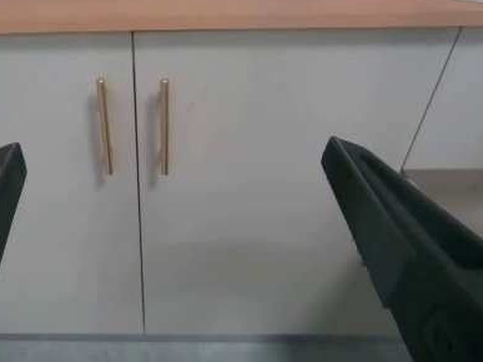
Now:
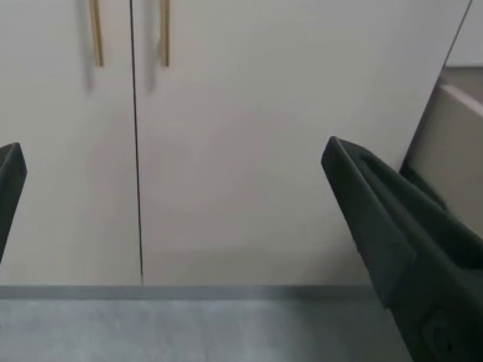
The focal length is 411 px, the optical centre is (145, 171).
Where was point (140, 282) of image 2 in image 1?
[142, 330]
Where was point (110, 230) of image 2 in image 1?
[116, 290]
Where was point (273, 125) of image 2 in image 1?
[259, 211]
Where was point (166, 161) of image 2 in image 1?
[166, 238]
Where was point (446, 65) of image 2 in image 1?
[404, 166]
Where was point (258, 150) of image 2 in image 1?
[246, 229]
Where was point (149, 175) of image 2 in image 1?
[151, 248]
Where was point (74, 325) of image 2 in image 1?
out of view
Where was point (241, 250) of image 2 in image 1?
[232, 304]
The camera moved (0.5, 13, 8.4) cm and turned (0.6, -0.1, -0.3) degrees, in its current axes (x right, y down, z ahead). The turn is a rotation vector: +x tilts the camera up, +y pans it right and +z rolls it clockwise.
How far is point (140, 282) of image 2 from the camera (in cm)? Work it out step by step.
Match in image 1: (142, 330)
Lens distortion: small
Without the rotation = (142, 330) rotated by (-0.6, 0.1, 0.3) degrees = (142, 335)
Disparity in y = 335 - 282 = 53 px
Pixels from centre = 335 - 171 = 164 px
Depth = (focal length * move down - pixels from centre * move ahead) / disparity = (411 * 13 - 164 * 8.4) / 53 = (5343 - 1377.6) / 53 = 3965.4 / 53 = 74.8 cm
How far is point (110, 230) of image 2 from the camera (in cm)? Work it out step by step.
Match in image 1: (116, 290)
Lens distortion: small
Without the rotation = (116, 290) rotated by (-0.6, 0.1, 0.3) degrees = (116, 295)
Disparity in y = 295 - 230 = 65 px
Pixels from centre = 295 - 171 = 124 px
Depth = (focal length * move down - pixels from centre * move ahead) / disparity = (411 * 13 - 124 * 8.4) / 65 = (5343 - 1041.6) / 65 = 4301.4 / 65 = 66.2 cm
